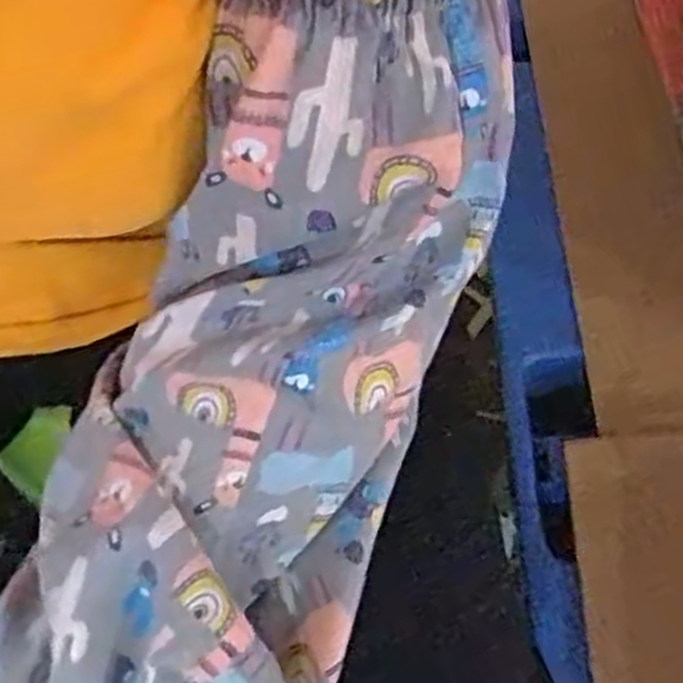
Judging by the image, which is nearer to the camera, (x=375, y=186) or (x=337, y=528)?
(x=375, y=186)

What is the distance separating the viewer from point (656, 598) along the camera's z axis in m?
0.528

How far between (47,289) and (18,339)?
30 mm

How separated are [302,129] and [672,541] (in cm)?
42.4

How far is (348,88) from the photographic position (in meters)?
0.223

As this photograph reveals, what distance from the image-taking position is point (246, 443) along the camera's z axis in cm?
29.1

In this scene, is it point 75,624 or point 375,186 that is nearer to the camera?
point 375,186

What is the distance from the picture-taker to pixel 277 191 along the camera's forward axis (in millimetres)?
241

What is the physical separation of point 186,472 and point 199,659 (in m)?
0.056

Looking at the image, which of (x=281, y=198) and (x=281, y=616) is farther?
(x=281, y=616)

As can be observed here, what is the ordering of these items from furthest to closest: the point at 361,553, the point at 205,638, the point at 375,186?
1. the point at 361,553
2. the point at 205,638
3. the point at 375,186

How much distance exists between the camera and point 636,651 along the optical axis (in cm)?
52.1

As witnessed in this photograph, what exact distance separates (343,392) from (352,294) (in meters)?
0.032

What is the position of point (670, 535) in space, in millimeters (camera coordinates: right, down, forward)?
(213, 125, 542)

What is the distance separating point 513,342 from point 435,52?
43.4 cm

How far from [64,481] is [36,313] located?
0.237ft

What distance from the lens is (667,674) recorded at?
1.659ft

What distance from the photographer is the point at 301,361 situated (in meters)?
0.275

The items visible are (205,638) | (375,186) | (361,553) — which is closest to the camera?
(375,186)

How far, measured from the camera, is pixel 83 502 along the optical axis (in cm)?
30.2

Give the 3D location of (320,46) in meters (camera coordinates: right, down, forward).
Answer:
(-0.005, -0.074, 0.218)

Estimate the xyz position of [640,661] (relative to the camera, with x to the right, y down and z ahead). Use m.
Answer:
(0.182, 0.193, 0.517)

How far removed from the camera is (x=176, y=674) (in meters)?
0.284
